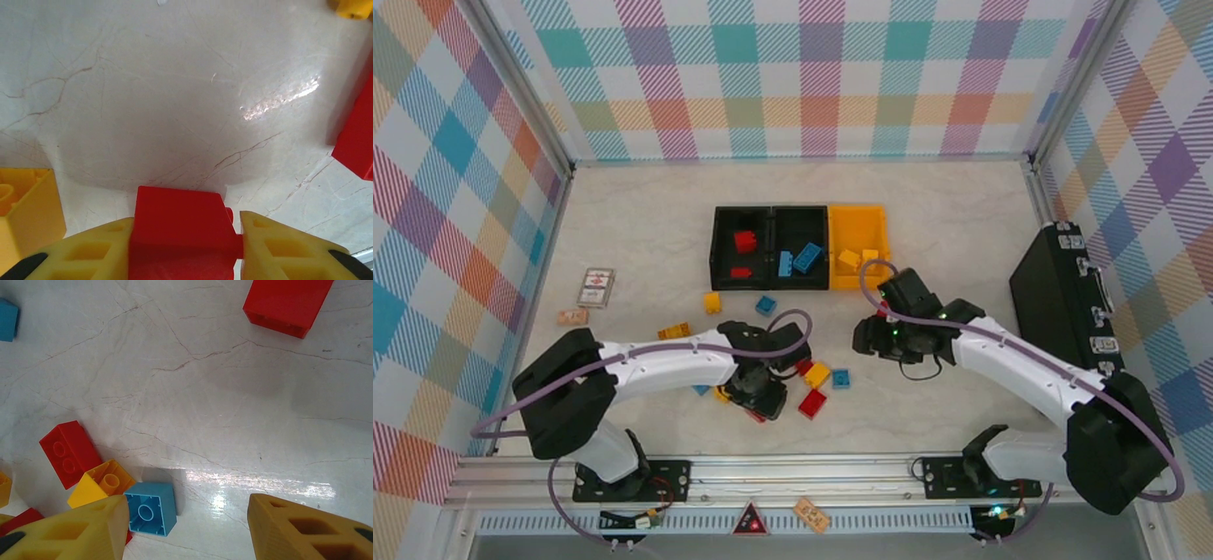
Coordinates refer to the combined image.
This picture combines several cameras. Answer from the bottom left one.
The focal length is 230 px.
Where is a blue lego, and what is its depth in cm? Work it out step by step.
Location: (150, 508)
Edges: (149, 482), (151, 534)
Size in the image = sqrt((151 - 149)^2 + (534 - 482)^2) = 52 px
Real size ≈ 3.7 cm
Depth = focal length * real size / size in the image = 230 * 3.7 / 52 = 16.4 cm
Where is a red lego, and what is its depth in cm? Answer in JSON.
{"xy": [69, 453], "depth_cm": 18.8}
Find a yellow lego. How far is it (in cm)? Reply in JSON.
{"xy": [102, 484], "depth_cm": 17.4}
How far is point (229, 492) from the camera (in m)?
0.161
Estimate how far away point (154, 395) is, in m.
0.169
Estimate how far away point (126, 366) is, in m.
0.174
